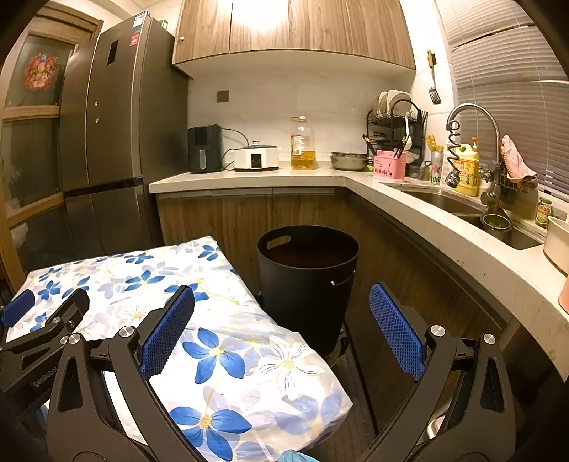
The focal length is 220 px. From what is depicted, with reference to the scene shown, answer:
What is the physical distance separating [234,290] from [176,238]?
2.603 feet

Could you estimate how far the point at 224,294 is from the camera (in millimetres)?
423

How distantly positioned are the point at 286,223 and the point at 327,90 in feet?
3.409

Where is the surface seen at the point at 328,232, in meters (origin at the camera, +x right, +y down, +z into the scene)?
(0.121, 0.017, 0.559)

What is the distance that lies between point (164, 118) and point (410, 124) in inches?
57.38

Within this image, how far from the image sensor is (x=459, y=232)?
272mm

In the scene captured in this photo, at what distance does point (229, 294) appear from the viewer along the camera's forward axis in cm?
42.5

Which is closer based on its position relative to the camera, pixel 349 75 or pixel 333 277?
pixel 333 277

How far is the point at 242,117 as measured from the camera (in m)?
1.378

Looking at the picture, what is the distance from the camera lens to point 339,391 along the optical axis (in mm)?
215

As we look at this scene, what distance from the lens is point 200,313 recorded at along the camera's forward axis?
35.0cm

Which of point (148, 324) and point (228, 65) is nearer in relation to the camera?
point (148, 324)

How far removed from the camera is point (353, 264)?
406mm

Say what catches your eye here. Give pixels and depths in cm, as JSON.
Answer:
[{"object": "tall fridge", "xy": [117, 141], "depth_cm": 75.9}, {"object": "air fryer", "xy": [205, 153], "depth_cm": 119.9}, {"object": "L-shaped counter", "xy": [444, 227], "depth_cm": 30.6}, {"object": "black round trash bin", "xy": [307, 284], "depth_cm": 37.8}]

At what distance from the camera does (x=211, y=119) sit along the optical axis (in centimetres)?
137.3

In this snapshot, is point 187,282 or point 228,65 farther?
point 228,65

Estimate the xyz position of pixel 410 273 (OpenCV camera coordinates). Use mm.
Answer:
(321, 119, 464)

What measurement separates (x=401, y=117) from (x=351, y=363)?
1.340m
